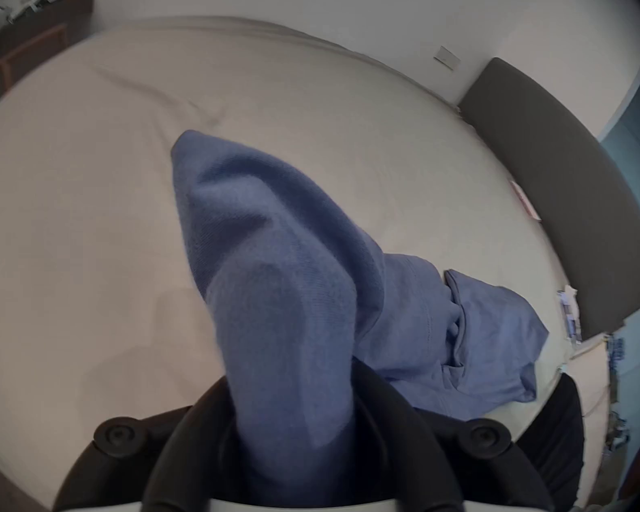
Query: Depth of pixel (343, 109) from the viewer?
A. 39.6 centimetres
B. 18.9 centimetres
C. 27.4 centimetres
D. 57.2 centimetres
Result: A
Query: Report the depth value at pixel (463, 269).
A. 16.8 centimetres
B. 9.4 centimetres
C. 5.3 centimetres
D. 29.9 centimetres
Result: D
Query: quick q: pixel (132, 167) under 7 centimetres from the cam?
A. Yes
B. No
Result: B
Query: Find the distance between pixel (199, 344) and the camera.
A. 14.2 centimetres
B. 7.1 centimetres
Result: A
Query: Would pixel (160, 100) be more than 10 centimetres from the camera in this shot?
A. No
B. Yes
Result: B
